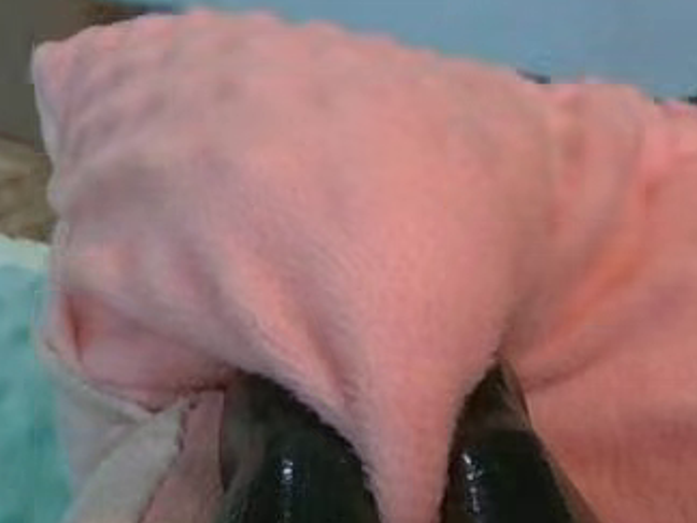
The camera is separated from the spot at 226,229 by 3.5 inches.
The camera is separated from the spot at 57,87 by 7.1 inches.
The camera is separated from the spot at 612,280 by 4.7 inches.
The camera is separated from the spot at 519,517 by 2.5 inches.
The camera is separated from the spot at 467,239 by 3.4 inches.
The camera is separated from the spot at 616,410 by 4.1 inches.
